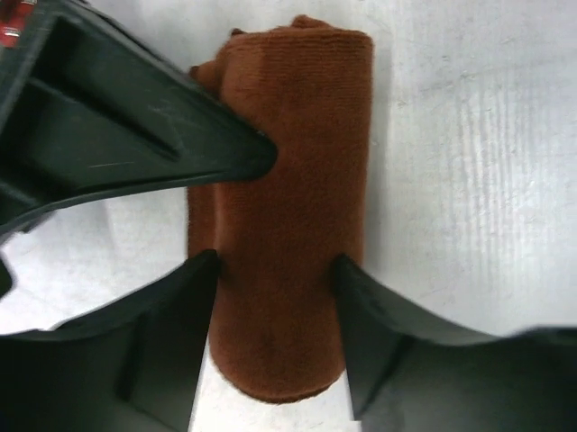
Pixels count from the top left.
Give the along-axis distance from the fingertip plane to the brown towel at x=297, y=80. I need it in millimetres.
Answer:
~40 millimetres
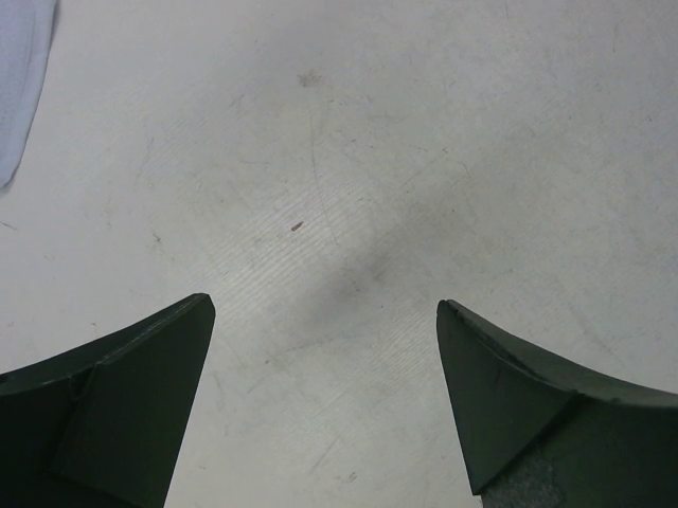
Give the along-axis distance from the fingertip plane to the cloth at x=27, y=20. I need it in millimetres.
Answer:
~297 millimetres
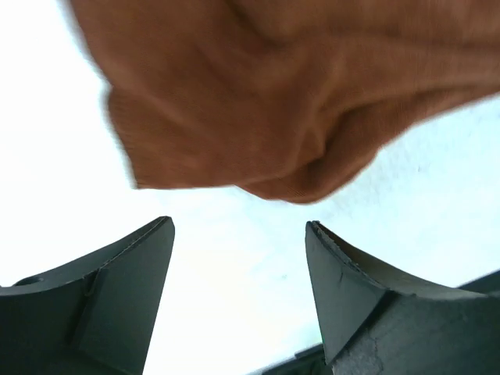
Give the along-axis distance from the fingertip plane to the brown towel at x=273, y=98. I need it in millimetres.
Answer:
~95 millimetres
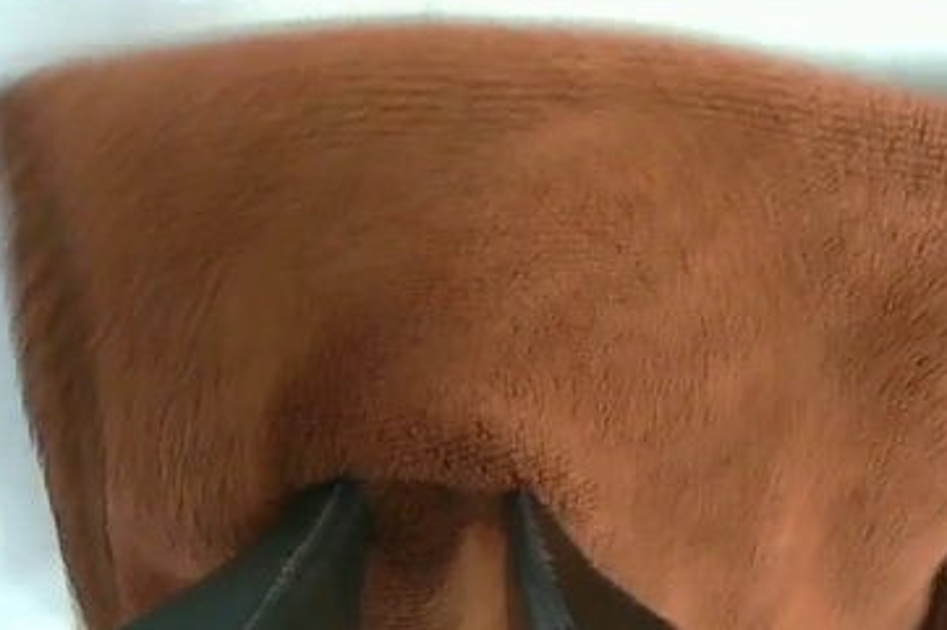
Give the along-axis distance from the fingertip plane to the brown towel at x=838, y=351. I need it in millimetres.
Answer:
~31 millimetres
